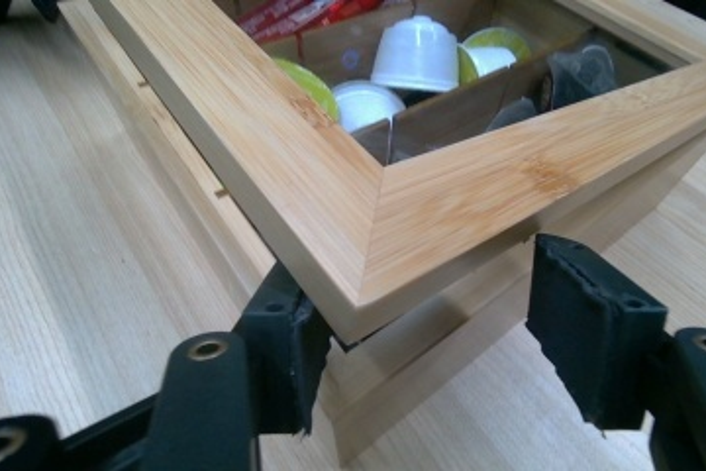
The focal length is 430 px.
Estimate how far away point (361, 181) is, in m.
0.086
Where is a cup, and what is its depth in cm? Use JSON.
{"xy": [414, 65], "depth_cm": 20.3}
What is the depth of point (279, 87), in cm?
10.3
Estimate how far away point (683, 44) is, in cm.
20.0
